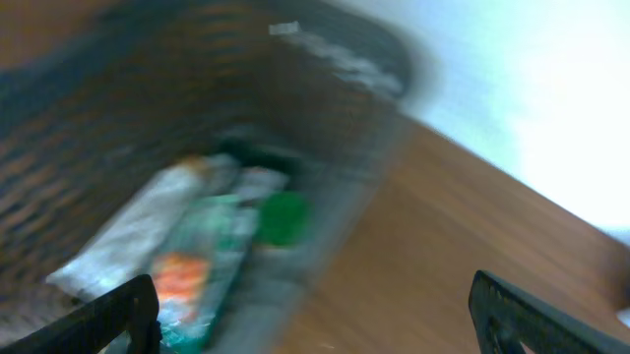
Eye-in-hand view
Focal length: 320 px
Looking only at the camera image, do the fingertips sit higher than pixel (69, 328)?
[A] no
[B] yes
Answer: B
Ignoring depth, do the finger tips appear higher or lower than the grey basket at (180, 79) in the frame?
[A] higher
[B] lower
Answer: B
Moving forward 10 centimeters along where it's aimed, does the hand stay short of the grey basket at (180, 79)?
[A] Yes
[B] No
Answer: A
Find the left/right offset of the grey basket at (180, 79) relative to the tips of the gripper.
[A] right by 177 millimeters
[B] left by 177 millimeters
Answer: B
